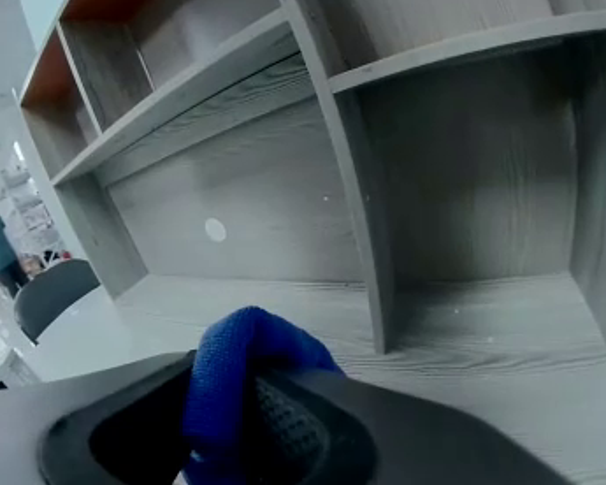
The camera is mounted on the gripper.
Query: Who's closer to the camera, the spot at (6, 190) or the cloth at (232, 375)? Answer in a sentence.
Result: Of the spot at (6, 190) and the cloth at (232, 375), the lower depth value goes to the cloth at (232, 375).
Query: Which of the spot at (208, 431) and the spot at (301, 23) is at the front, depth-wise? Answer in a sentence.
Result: Measured from the camera, the closer of the spot at (208, 431) and the spot at (301, 23) is the spot at (208, 431).
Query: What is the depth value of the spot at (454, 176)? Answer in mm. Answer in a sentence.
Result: From the lens, the spot at (454, 176) is about 309 mm away.
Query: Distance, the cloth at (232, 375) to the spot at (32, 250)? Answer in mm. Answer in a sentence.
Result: Measured in 3D, the distance from the cloth at (232, 375) to the spot at (32, 250) is 4818 mm.
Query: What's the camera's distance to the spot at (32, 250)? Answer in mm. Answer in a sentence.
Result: The camera is separated from the spot at (32, 250) by 2704 mm.
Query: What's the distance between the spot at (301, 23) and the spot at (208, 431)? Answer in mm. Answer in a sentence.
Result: Going straight from the spot at (301, 23) to the spot at (208, 431) covers 241 mm.
